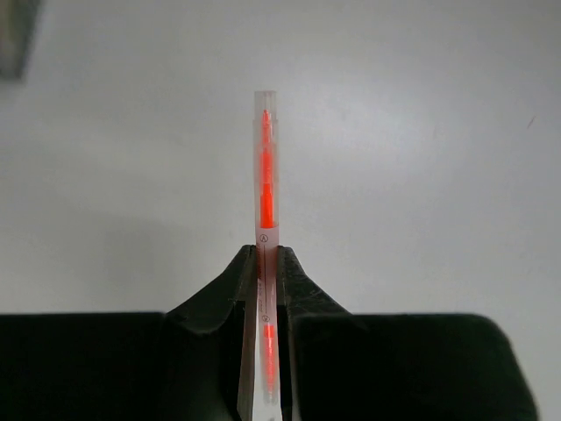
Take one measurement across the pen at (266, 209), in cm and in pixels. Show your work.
Actual size ≈ 25.7 cm
Opposite edges: (265, 91), (269, 404)
Size in pixels = √((269 − 265)² + (404 − 91)²) = 313 px
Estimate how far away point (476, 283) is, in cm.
30.0
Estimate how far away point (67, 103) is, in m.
0.229
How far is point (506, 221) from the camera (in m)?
0.292
